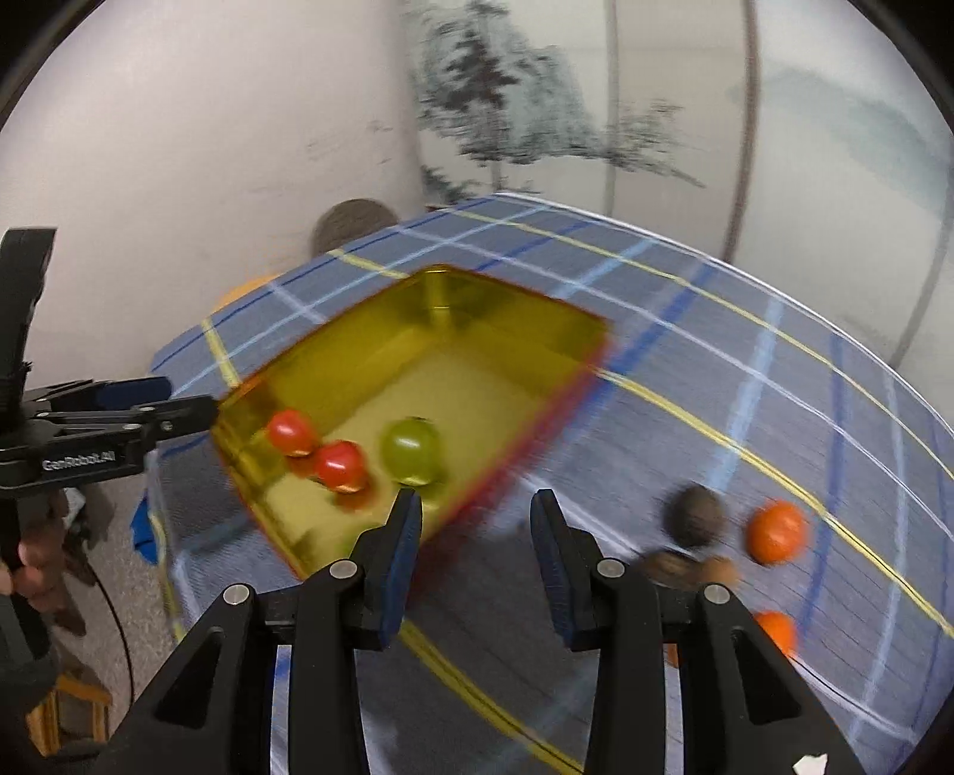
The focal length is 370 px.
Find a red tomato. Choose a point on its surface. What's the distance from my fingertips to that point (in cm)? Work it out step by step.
Where the fingertips would meet: at (476, 505), depth ≈ 12.9 cm
Red tomato: at (339, 461), depth ≈ 19.6 cm
Ahead = object depth - fingertip depth = 19.6 - 12.9 = 6.7 cm
Right of the fingertips ≈ -7.7 cm
Down from the fingertips ≈ -0.4 cm
Total distance = √(ahead² + right² + down²) = √(6.7² + (-7.7)² + (-0.4)²) = 10.2 cm
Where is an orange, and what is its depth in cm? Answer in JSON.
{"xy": [776, 534], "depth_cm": 13.9}
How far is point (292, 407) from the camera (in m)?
0.261
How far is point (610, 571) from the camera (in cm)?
7.3
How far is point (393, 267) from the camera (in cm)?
42.4
